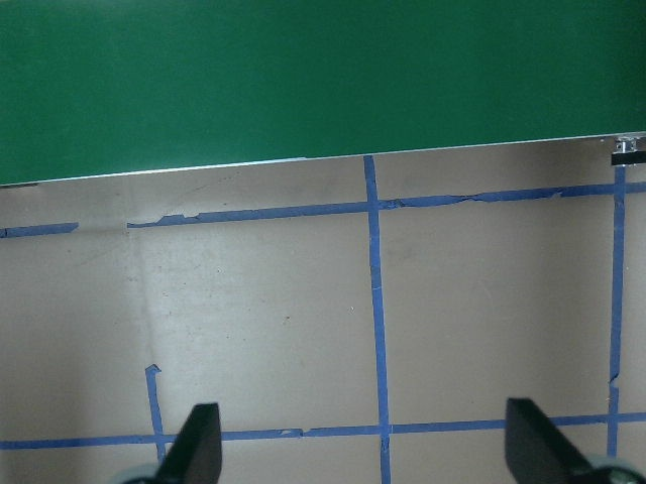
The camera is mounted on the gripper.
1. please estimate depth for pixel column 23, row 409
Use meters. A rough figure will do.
0.51
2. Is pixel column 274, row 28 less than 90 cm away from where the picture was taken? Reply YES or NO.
YES
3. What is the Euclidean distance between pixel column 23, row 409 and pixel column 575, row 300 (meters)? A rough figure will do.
0.60
